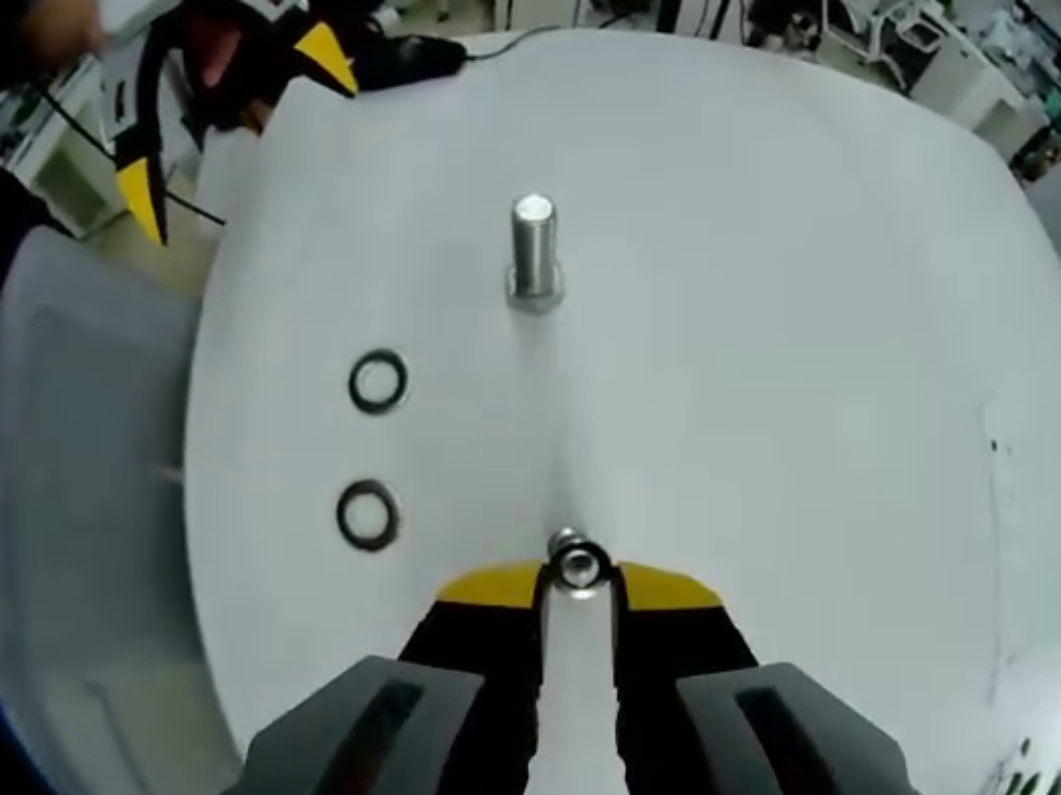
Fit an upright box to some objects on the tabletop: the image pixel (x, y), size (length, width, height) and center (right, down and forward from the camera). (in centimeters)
- silver metal bolt: [535, 277], [2.7, 2.1, 6.6], [0.1, -6.3, 19.3] cm

